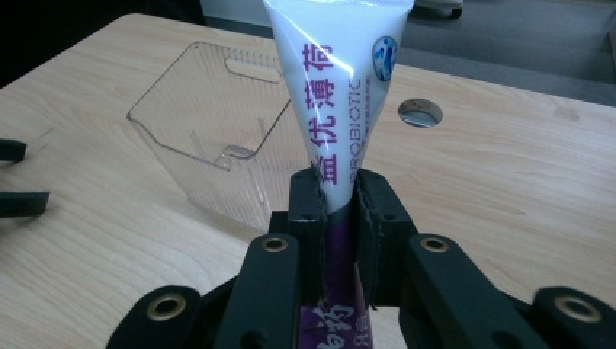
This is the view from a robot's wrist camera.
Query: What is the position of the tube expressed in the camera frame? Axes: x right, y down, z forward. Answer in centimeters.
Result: 0.6, -1.6, 7.8
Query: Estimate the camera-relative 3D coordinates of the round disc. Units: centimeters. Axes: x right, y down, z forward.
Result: 13.1, -7.1, 36.5
